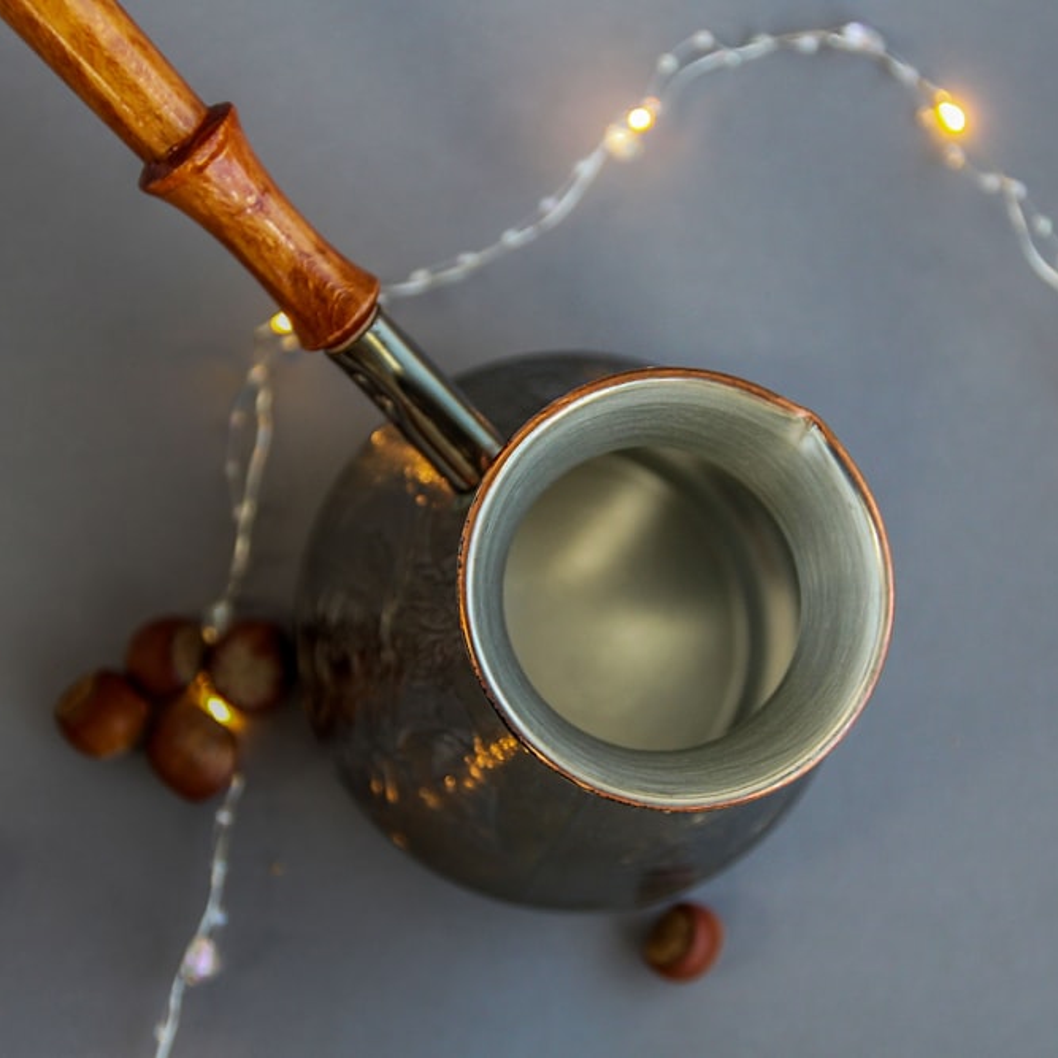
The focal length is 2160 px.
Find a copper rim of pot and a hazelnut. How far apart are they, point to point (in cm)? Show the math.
Copper rim of pot: pixel (798, 514), depth: about 32.4 cm
Hazelnut: pixel (192, 746), depth: about 39.9 cm
Difference across the image: about 11.0 cm
Depth difference = 39.9 - 32.4 = 7.5 cm
Distance = sqrt(difference across the image^2 + depth difference^2) = sqrt(11.0^2 + 7.5^2) = 13.3 cm
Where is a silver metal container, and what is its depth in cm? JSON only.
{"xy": [592, 630], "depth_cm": 34.7}
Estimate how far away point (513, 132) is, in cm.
42.7
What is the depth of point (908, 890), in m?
0.422
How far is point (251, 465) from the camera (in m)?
0.416
